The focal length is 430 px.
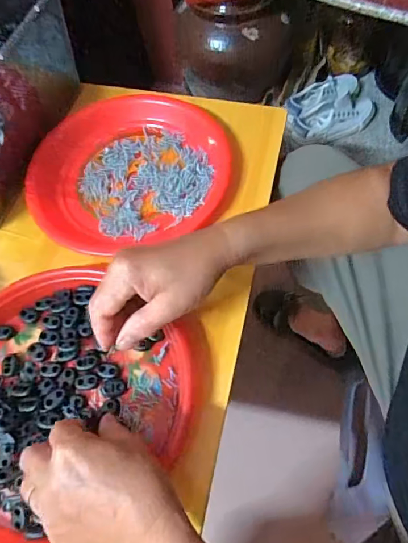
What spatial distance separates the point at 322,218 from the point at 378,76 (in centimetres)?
95.8

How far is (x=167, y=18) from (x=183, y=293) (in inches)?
35.00

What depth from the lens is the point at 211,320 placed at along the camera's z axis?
17.09 inches

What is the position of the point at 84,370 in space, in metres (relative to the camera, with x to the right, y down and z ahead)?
(-0.109, 0.091, 0.414)

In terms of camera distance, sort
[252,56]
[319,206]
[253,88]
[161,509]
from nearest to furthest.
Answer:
[161,509], [319,206], [252,56], [253,88]

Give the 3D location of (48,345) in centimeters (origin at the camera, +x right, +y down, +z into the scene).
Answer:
(-14.9, 7.0, 43.5)

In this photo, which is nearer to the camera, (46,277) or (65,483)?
(65,483)

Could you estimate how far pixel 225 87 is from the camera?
1055 mm

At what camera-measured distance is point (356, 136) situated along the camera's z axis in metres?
1.05

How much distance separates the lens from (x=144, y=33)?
101.3 centimetres

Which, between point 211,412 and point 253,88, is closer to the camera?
point 211,412

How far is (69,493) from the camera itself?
0.30m

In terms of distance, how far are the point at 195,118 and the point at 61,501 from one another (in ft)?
1.41

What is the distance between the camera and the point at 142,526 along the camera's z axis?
290 mm

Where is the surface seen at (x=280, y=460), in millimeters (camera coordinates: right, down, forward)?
(148, 358, 826)

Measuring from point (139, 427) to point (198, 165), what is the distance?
293 millimetres

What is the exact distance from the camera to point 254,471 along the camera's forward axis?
0.82 meters

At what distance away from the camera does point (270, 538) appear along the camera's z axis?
0.76m

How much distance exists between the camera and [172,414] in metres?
0.40

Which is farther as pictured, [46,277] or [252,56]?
[252,56]

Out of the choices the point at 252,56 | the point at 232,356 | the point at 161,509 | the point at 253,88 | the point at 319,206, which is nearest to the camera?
the point at 161,509

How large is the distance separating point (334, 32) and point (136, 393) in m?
0.99

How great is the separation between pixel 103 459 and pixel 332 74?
1.11 metres
